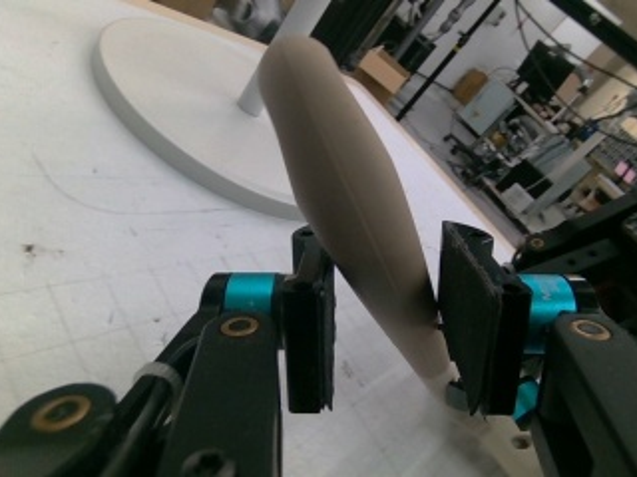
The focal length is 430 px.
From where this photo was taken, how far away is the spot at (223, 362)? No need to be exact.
The depth at the spot at (223, 362) is 6 centimetres.

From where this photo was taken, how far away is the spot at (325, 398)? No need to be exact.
The depth at the spot at (325, 398) is 9 centimetres.

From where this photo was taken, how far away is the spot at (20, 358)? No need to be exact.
The depth at the spot at (20, 358) is 14 centimetres.

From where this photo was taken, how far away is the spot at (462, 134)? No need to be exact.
The depth at the spot at (462, 134) is 405 centimetres.

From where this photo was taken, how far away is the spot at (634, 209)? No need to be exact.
The depth at the spot at (634, 209) is 17 centimetres.

